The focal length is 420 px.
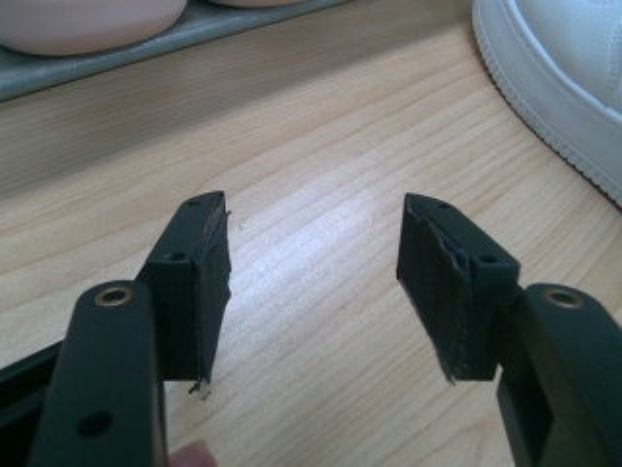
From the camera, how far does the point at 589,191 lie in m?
0.222

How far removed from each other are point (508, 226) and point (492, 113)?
75mm

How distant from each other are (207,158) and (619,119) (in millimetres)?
189

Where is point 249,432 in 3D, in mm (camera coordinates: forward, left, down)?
(124, 18, 59)

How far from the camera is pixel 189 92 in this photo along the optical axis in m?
0.185

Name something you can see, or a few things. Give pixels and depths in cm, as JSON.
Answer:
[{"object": "white sneaker", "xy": [613, 98], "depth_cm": 20.3}]

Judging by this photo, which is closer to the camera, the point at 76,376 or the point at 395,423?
the point at 76,376

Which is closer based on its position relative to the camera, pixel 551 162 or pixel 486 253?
pixel 486 253

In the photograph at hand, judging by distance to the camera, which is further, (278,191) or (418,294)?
(278,191)

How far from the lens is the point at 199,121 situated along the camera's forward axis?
0.586 ft

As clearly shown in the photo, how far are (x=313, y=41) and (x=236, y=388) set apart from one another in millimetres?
181

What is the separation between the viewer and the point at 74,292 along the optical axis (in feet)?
0.428

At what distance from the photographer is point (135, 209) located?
0.150 meters

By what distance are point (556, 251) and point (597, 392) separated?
15.9cm

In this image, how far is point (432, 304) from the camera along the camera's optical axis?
95 mm

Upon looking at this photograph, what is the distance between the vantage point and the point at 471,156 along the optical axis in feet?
0.697

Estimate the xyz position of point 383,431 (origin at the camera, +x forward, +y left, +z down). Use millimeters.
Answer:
(135, -23, 63)

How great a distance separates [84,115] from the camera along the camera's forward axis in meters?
0.165
